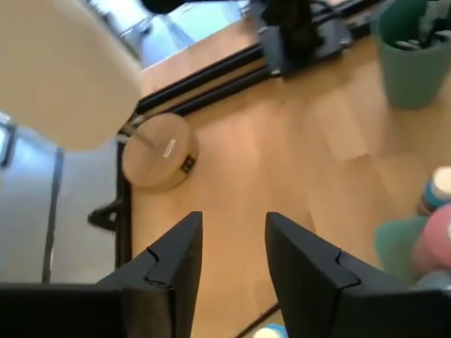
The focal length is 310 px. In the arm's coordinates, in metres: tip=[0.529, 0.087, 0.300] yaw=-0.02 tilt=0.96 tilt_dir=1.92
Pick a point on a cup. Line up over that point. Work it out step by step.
Cup: pixel (415, 69)
Spot straight below the gripper: (335, 307)
Error right in the image ≈ 0.134 m
Error up in the image ≈ 0.213 m
Image right, in the arm's axes = (cos(yaw), sin(yaw)) = (cos(-0.02), sin(-0.02)) = (1.000, -0.020)
Image up, in the arm's axes = (-sin(yaw), cos(yaw)) = (0.020, 1.000)
Move = error right × image right + error up × image up = 0.134 × (1.000, -0.020) + 0.213 × (0.020, 1.000) = (0.138, 0.210) m
Goal = tip + move = (0.529, 0.087) + (0.138, 0.210) = (0.667, 0.297) m
Length of the move = √(0.138² + 0.210²) = 0.251 m
Lined up before moving (within 0.02 m)? 0.251 ≥ 0.02, so no
